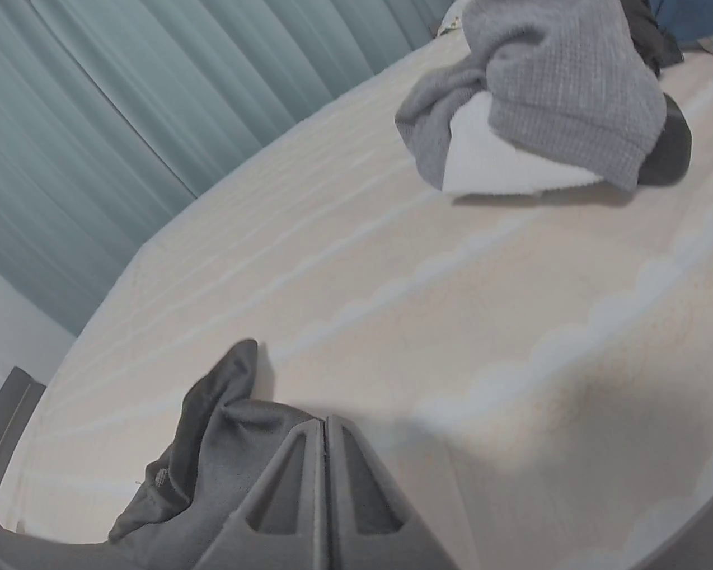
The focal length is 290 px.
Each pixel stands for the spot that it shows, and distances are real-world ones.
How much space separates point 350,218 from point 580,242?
0.597 feet

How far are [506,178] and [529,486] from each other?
0.488ft

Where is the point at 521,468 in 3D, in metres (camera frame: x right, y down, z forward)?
(0.060, 0.064, 0.087)

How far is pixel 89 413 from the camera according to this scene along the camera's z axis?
288mm

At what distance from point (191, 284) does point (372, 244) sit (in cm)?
30.3

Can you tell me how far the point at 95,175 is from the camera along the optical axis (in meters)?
1.07

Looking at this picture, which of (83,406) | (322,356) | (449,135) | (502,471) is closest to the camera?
(502,471)

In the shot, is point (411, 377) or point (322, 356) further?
point (322, 356)

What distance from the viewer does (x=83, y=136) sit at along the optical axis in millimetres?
936

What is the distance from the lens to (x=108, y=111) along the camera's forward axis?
2.970 feet

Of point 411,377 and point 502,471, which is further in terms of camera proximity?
point 411,377

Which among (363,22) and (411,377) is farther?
(363,22)

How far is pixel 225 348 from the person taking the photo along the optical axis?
0.22m

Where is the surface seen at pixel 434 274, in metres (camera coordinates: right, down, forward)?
(0.045, -0.006, 0.167)

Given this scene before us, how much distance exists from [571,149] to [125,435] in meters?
0.40

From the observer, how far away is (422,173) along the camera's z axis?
0.761 ft

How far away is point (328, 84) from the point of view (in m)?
1.06

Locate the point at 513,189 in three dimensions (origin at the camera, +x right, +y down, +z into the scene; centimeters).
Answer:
(9.1, -5.3, 15.3)

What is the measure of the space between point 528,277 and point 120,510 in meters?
0.32

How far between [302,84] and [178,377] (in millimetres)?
1228

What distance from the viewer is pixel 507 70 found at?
119 mm

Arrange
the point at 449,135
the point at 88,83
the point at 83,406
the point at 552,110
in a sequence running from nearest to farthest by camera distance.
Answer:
the point at 552,110 < the point at 449,135 < the point at 83,406 < the point at 88,83

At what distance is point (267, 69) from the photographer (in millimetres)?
974
